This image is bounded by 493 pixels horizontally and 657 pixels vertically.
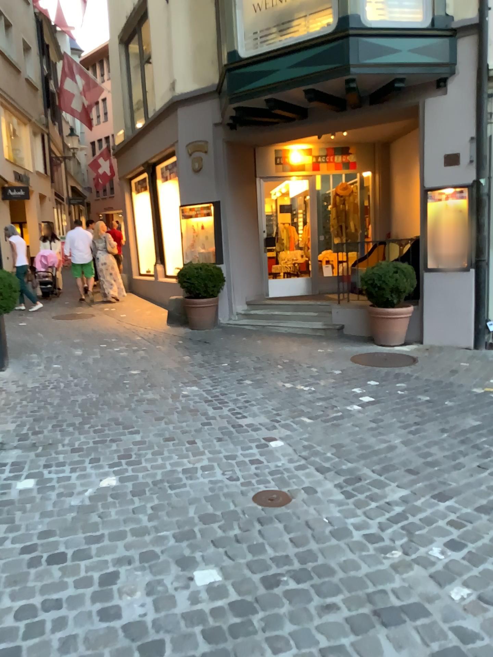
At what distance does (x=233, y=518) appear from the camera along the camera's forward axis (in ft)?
8.72

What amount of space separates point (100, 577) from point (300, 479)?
50.1 inches

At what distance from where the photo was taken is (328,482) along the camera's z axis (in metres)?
3.03

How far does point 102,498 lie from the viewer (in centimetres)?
288

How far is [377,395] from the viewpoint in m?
4.62

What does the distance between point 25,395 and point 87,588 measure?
10.0ft

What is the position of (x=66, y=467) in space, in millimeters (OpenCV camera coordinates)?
(-1078, 881, 3281)

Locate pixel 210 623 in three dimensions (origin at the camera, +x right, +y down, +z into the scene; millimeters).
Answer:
(-123, 1064, 1912)

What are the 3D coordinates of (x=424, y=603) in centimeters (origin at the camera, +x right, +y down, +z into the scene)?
(65, 103, 199)

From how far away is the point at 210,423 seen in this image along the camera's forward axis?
4051 millimetres

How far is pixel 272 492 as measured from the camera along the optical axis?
115 inches

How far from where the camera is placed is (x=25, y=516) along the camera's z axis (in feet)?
8.82

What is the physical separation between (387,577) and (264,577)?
49cm

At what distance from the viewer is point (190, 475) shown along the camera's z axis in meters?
3.18

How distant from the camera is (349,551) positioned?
2.34 meters

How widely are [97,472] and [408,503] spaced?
5.75 ft
